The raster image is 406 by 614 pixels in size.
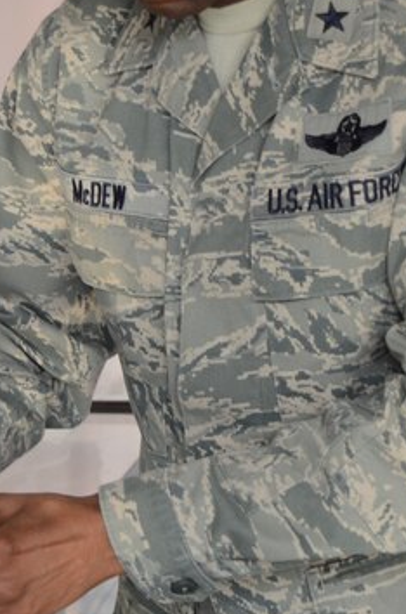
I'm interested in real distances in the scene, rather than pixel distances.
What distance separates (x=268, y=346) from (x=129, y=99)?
0.25 meters

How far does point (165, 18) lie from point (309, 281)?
0.27 m

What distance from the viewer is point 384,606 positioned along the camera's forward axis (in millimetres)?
1531

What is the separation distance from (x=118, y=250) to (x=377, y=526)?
33 centimetres

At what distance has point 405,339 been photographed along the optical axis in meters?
1.44

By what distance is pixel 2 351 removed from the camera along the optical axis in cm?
170

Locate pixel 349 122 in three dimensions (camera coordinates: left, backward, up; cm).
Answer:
(-11, -149, 14)

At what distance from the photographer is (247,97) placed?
5.11ft

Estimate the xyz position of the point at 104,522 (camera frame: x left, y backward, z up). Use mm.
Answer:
(73, -1453, -160)

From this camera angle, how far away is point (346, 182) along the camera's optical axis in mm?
1475

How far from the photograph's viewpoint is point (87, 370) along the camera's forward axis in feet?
5.73

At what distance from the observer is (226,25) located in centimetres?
162

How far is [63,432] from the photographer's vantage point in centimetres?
345

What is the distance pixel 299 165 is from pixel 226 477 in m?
0.25

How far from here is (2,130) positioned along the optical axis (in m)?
1.67

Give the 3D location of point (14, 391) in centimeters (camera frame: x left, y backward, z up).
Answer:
(16, -169, -7)

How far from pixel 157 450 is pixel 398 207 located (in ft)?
1.10

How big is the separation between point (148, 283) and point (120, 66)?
19 centimetres
